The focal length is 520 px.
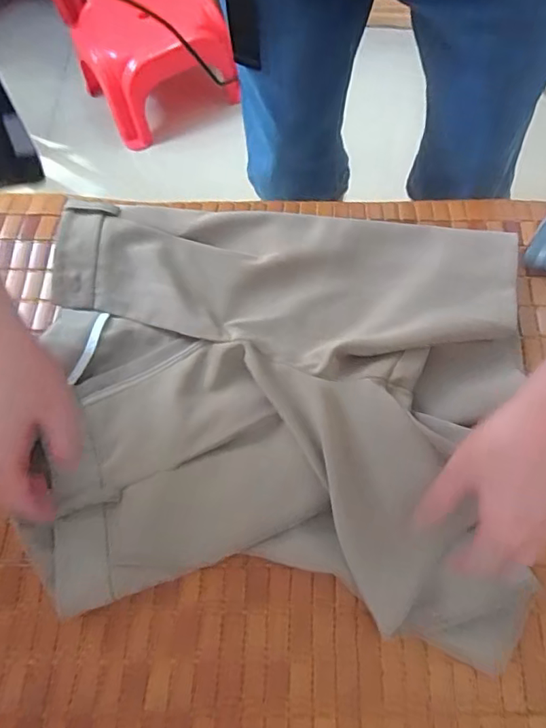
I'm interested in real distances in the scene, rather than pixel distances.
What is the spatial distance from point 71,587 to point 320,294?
1.039ft

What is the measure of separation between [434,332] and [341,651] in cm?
27.6

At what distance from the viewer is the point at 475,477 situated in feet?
0.97

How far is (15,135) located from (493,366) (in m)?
0.39

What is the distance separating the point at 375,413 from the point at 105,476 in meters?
0.23

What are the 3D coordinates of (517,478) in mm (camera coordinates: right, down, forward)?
(138, 64, 276)

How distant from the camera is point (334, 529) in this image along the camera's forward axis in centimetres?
39.5

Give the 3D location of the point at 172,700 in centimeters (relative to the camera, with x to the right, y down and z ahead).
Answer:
(-7.1, 24.7, 39.1)

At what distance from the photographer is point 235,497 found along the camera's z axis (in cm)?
42.4

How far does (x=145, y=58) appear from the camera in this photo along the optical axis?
42.83 inches

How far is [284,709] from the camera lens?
1.259 feet

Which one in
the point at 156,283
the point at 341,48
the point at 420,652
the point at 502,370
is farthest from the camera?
the point at 341,48

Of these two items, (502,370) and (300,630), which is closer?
(300,630)

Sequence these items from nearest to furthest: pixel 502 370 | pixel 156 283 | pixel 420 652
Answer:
pixel 420 652
pixel 502 370
pixel 156 283

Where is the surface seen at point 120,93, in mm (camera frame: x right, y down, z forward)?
(-308, -561, 1108)

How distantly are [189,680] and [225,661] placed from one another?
0.093 feet

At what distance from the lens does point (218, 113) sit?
1266 mm

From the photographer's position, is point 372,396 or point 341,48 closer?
point 372,396

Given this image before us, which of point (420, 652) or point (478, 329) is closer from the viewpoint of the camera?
point (420, 652)

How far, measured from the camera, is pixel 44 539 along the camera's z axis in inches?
16.00

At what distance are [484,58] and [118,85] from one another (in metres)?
0.85

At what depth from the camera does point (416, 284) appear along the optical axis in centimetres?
48.4

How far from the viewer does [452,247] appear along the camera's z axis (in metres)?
0.49
